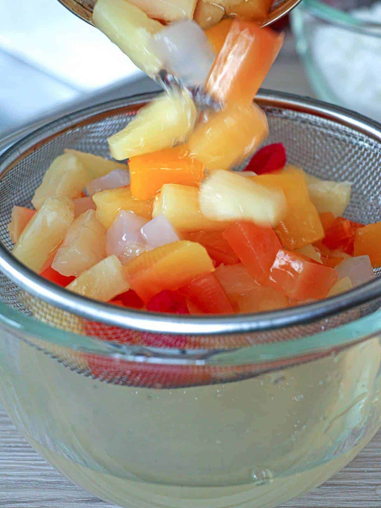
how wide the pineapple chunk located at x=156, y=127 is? 16 mm.
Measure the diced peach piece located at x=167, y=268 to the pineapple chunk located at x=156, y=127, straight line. 59 mm.
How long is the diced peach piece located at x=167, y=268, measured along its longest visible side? 24 mm.
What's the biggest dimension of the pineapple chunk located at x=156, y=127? 32 mm.
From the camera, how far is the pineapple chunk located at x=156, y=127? 303 mm.
